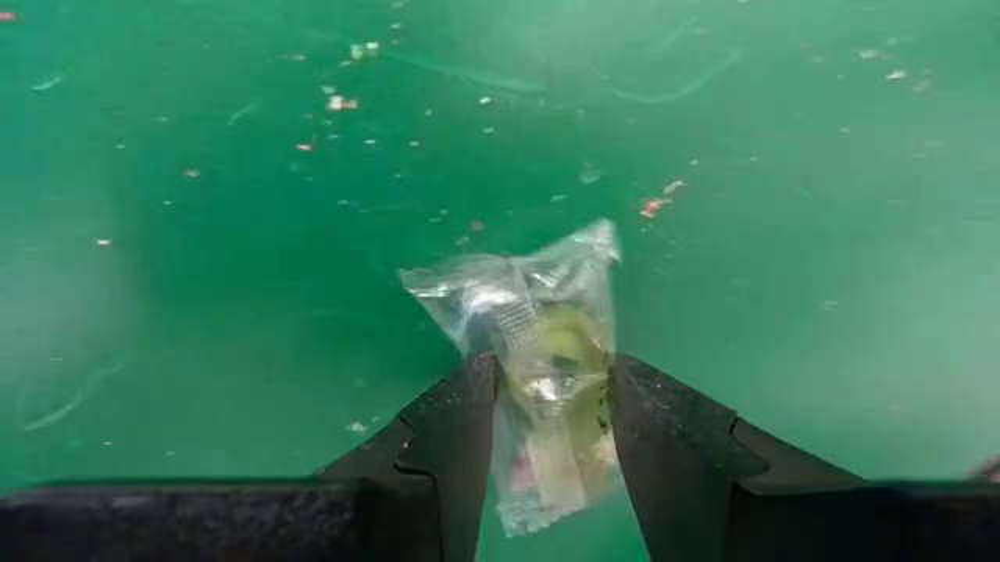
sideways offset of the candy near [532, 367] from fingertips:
0.4 centimetres left.
